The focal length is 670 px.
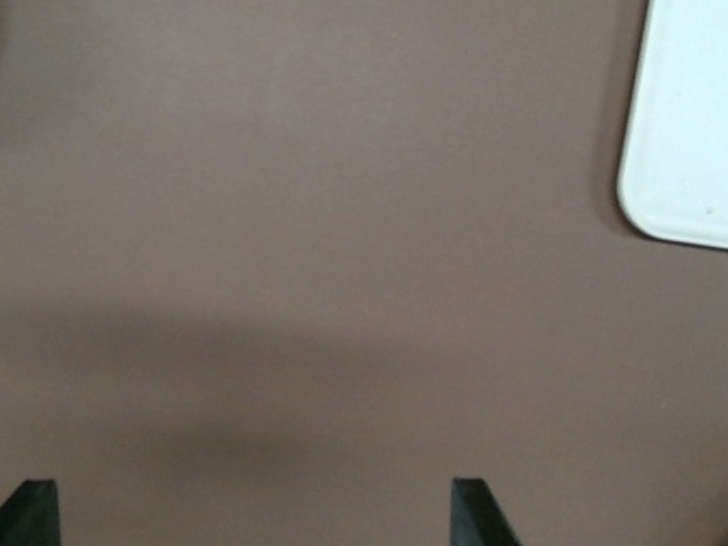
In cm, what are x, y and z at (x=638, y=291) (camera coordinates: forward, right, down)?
(43.6, 17.1, 1.1)

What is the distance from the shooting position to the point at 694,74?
42.3 centimetres

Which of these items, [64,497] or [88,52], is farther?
[64,497]

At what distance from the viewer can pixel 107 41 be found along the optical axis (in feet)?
1.173

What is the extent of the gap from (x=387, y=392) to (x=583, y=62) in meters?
0.234

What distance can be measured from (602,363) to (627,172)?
121mm

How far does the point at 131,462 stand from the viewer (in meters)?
0.389

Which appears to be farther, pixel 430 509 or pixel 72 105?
pixel 430 509

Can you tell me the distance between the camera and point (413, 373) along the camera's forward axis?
415mm

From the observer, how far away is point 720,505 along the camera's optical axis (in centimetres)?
46.5

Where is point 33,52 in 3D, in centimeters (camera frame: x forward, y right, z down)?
(35.0, -18.6, -12.4)

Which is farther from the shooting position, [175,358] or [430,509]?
[430,509]

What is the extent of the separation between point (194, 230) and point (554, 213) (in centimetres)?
21.9

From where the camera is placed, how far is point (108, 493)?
38.9 centimetres

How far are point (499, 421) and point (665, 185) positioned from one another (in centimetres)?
18.0

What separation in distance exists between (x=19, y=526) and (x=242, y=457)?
11.13 inches

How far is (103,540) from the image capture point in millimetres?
392

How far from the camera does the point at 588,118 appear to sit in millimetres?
416

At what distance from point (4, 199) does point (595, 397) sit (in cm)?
37.9

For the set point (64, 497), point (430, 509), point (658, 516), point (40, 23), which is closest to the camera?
point (40, 23)

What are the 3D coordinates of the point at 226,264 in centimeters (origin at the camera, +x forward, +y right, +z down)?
(38.6, -8.1, -0.5)

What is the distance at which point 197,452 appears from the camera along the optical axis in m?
0.396

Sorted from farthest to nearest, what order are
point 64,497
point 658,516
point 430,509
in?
1. point 658,516
2. point 430,509
3. point 64,497
